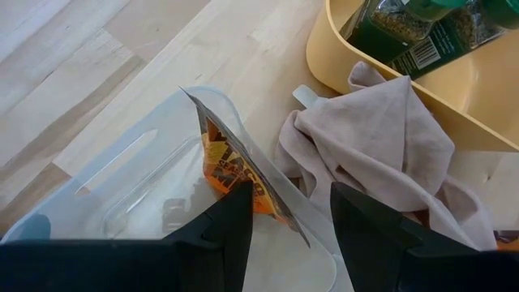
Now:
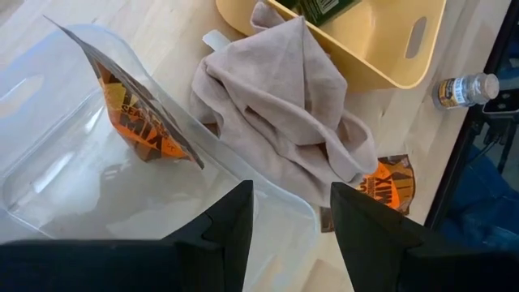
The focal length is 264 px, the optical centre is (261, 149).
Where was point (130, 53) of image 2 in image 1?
[224, 106]
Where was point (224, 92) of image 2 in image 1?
[313, 148]
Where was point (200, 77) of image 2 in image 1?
[288, 131]
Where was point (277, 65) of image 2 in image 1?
[375, 124]
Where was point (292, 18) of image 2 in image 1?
[395, 77]
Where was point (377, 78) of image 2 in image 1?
[493, 140]
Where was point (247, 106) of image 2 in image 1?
[339, 166]
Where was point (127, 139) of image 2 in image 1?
[214, 188]
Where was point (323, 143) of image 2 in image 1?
[424, 210]
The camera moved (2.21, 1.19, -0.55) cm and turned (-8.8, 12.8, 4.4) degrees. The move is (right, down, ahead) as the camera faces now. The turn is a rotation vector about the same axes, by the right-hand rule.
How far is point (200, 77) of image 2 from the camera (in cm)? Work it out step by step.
Match in image 1: (288, 131)
Lens distortion: small
Without the rotation = (288, 131) rotated by (8.8, -12.8, -4.4) degrees = (226, 89)
Parallax in x = 226 - 200 = 26 px
Pixels from centre = 226 - 261 = -35 px
Depth = (focal length * move right - pixels from centre * move ahead) / parallax = (264 * 2.21 - (-35) * (-0.55)) / 26 = (583.44 - 19.25) / 26 = 564.19 / 26 = 21.7 cm
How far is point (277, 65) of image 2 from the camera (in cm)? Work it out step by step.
Match in image 1: (375, 124)
Lens distortion: small
Without the rotation = (375, 124) rotated by (8.8, -12.8, -4.4) degrees = (309, 79)
Parallax in x = 309 - 277 = 32 px
Pixels from centre = 309 - 261 = 48 px
Depth = (focal length * move right - pixels from centre * move ahead) / parallax = (264 * 2.21 - 48 * (-0.55)) / 32 = (583.44 - (-26.4)) / 32 = 609.84 / 32 = 19.1 cm
